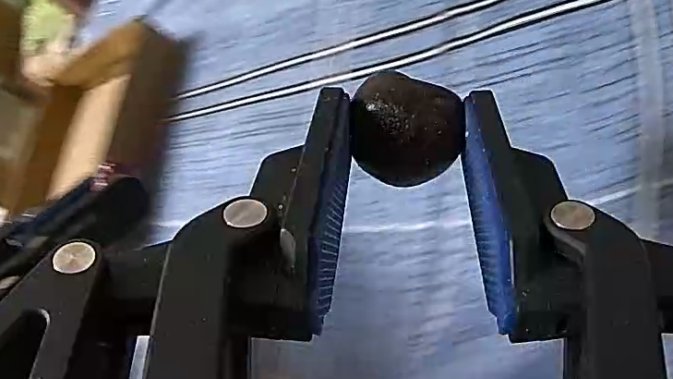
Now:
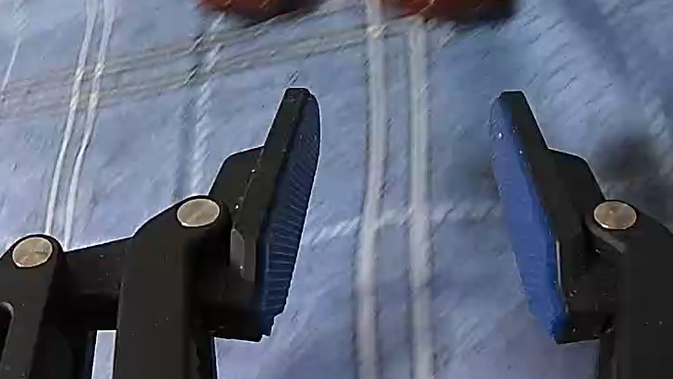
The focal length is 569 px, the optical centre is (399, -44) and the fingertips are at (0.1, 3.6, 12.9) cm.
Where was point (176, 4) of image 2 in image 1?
out of view
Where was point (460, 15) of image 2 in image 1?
out of view
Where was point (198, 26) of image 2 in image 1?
out of view
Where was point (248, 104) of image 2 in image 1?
[510, 71]
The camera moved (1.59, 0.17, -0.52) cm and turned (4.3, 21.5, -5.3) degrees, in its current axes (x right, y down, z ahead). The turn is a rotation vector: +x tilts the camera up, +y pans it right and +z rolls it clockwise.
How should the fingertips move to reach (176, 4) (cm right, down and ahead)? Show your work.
Match in image 1: out of view, so can't triangulate
Estimated depth ≈ 24.6 cm
Right of the camera ≈ -10.2 cm
Down from the camera ≈ 2.2 cm
Offset = (right, down, depth) - fingertips = (-10.2, 2.2, 24.6) - (0.1, 3.6, 12.9) = (-10.3, -1.4, 11.7) cm
Is that point where the fingertips would close? no
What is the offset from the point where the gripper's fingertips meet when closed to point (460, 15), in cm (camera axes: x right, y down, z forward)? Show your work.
Match in image 1: out of view, so can't triangulate
Estimated depth ≈ 18.9 cm
Right of the camera = (x - centre x) × depth / focal length = (460 - 399) × 18.9 / 569 = 2.0 cm
Down from the camera = (y - centre y) × depth / focal length = (15 - (-44)) × 18.9 / 569 = 2.0 cm
Offset = (right, down, depth) - fingertips = (2.0, 2.0, 18.9) - (0.1, 3.6, 12.9) = (1.9, -1.6, 6.0) cm
Is that point where the fingertips would close? no
